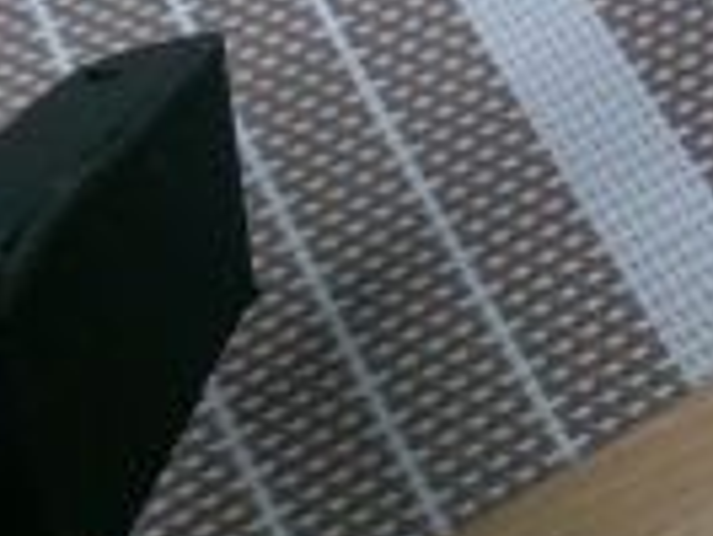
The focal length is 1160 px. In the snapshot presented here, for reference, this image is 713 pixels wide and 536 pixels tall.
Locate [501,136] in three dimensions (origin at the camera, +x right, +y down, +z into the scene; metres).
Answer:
(0.014, -0.012, 0.110)

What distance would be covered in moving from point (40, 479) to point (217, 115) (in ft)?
0.106

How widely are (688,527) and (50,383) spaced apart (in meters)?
0.053

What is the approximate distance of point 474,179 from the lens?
4.32 inches

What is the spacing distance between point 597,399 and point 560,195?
19 millimetres

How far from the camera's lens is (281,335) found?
112 mm

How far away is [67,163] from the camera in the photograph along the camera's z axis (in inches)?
3.11

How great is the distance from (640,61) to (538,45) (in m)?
0.010

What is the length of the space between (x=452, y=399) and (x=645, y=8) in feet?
0.136

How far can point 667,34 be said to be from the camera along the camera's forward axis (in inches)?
4.22

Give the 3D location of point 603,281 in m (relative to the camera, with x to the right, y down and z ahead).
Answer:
(0.022, 0.001, 0.104)

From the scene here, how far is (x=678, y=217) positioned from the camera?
4.07 inches

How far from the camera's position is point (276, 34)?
0.119 metres

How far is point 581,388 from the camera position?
10.3 centimetres

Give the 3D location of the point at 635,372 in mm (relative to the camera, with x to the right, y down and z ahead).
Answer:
(25, 9, 102)

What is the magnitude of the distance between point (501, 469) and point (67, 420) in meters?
0.041

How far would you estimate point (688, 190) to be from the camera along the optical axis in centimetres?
10.4

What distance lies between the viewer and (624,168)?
10.6cm
